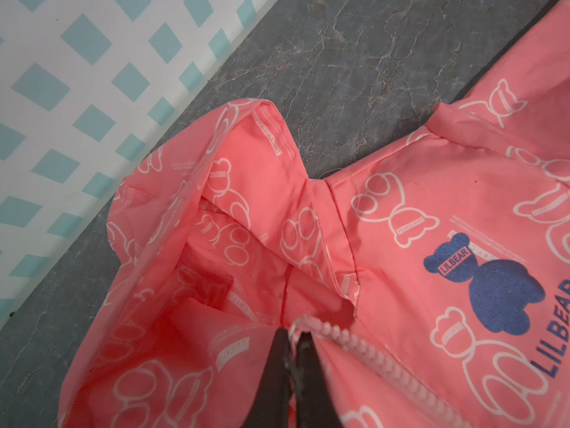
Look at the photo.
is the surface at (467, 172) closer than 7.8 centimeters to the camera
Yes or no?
No.
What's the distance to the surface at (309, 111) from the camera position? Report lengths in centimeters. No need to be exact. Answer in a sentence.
Relative to the camera, the surface at (309, 111) sits at a depth of 25 centimeters.
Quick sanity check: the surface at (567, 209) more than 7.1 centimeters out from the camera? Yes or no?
Yes.
